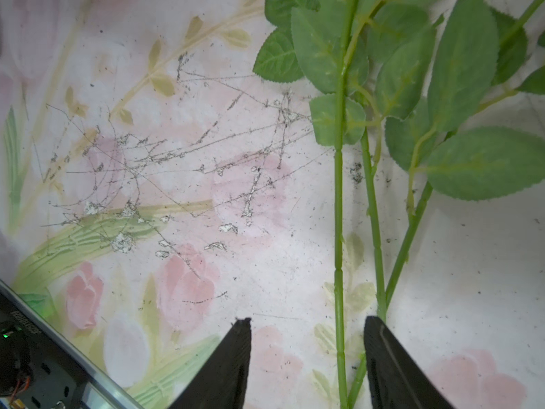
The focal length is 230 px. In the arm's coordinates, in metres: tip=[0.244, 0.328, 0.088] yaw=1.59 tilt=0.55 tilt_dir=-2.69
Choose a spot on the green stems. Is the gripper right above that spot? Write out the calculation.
Green stems: at (338, 230)
Spot straight below the gripper: (331, 279)
Gap right in the picture ≈ 0.005 m
Gap up in the picture ≈ 0.032 m
Picture right, in the arm's axes = (cos(yaw), sin(yaw)) = (cos(1.59), sin(1.59)) = (-0.019, 1.000)
Picture up, in the arm's axes = (-sin(yaw), cos(yaw)) = (-1.000, -0.019)
Move = gap right × picture right + gap up × picture up = 0.005 × (-0.019, 1.000) + 0.032 × (-1.000, -0.019) = (-0.032, 0.004) m
Goal = tip + move = (0.244, 0.328) + (-0.032, 0.004) = (0.212, 0.332) m
Length of the move = √((-0.032)² + 0.004²) = 0.032 m
Lined up (within 0.02 m)? 0.032 ≥ 0.02, so no
